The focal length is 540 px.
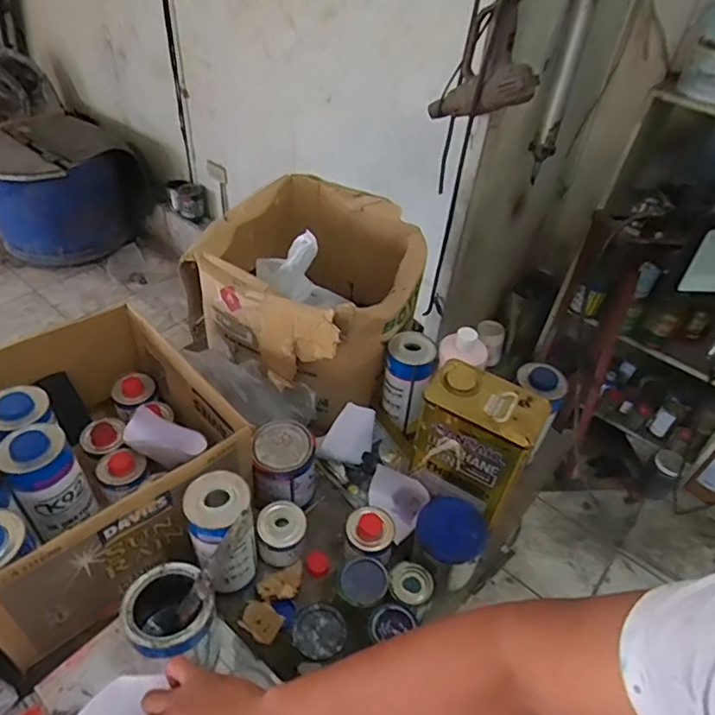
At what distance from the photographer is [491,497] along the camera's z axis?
32.10 inches

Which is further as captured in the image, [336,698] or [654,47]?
[654,47]

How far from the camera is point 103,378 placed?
37.65 inches

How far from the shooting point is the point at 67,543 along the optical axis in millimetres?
617

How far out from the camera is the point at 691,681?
0.843ft

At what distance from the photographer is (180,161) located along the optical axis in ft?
8.415

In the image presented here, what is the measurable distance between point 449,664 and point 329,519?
51.4 centimetres

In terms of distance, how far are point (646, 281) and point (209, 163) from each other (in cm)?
176.0

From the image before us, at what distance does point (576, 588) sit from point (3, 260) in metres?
2.629

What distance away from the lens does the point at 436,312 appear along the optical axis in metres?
1.582

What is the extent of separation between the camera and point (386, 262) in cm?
113.5

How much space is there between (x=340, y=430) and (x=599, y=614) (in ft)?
1.981

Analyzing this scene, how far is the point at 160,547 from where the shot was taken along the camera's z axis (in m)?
0.749

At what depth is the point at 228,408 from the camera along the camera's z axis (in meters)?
0.794

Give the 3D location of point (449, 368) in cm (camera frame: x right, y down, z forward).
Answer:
(14.0, 1.6, 82.4)

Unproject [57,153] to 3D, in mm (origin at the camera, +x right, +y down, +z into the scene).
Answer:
(-1226, -834, 2206)

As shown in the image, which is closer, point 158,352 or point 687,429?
point 158,352

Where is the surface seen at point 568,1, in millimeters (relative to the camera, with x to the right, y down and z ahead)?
(440, -743, 1126)

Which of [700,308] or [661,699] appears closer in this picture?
[661,699]

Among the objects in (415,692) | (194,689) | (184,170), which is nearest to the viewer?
(415,692)

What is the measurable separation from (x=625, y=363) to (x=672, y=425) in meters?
0.264

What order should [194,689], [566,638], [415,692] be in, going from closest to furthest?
[566,638], [415,692], [194,689]

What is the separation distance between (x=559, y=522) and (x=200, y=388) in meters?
1.356
